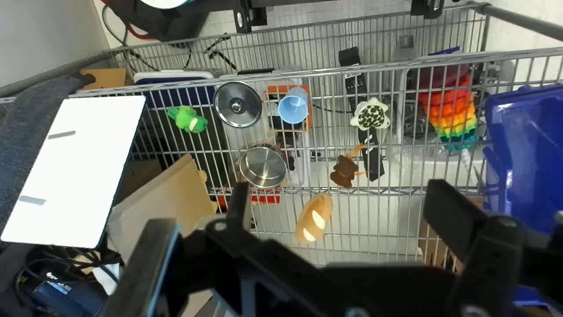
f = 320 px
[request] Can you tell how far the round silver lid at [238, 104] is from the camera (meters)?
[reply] 0.594
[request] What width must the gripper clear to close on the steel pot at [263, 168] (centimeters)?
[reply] 9.1
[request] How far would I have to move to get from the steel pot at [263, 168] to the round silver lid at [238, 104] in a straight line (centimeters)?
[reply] 13.6
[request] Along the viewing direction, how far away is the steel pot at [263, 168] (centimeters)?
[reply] 64.4
